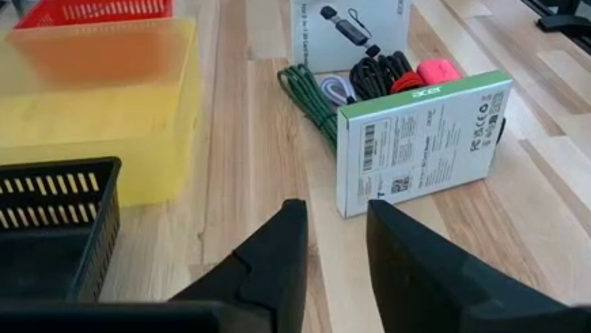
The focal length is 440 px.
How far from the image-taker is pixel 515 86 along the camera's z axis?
0.422 m

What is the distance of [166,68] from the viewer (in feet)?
1.452

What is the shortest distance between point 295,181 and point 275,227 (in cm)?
25.2

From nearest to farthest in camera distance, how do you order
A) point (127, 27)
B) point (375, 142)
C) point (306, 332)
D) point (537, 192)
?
point (306, 332), point (375, 142), point (537, 192), point (127, 27)

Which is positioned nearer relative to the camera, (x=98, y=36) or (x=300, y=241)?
(x=300, y=241)

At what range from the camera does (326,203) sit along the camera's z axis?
1.060ft

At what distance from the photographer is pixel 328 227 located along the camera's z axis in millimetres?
307

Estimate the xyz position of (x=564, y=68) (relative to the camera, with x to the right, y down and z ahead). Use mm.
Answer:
(278, -101, 444)

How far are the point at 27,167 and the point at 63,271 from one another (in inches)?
2.76

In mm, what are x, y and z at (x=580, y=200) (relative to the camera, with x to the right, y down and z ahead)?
(204, 24, 312)

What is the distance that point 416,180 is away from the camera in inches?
12.13

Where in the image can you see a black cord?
(375, 71)

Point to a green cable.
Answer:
(305, 99)

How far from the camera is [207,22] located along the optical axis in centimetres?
55.9

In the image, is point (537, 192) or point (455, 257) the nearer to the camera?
point (455, 257)

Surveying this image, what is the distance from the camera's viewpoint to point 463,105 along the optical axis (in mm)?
277

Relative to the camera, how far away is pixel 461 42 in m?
0.493

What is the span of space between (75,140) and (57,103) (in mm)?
70

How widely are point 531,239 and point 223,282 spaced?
0.280 m
